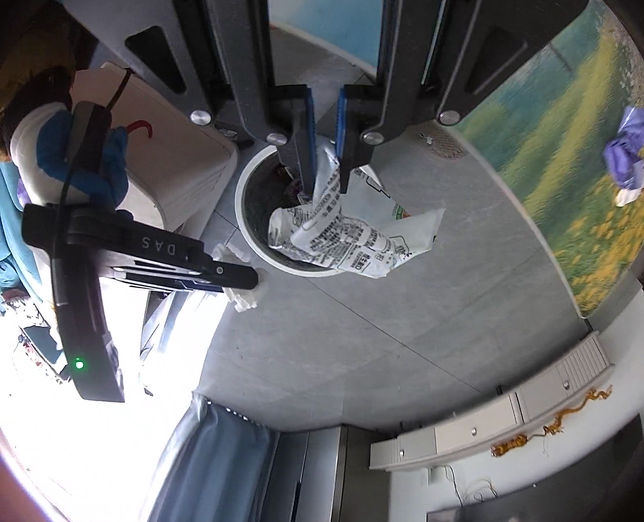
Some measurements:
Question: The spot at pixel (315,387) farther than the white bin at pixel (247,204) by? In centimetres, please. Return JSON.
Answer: {"result_cm": 83.8}

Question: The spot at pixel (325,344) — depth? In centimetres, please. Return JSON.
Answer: {"result_cm": 100.6}

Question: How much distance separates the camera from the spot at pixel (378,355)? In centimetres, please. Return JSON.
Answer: {"result_cm": 101.2}

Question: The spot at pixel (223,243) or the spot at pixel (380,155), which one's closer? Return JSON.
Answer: {"result": "spot at pixel (380,155)"}

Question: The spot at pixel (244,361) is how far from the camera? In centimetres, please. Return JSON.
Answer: {"result_cm": 118.9}

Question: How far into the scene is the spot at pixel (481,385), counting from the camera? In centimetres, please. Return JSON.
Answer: {"result_cm": 115.7}

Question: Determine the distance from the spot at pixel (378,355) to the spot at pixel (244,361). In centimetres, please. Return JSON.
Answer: {"result_cm": 71.1}

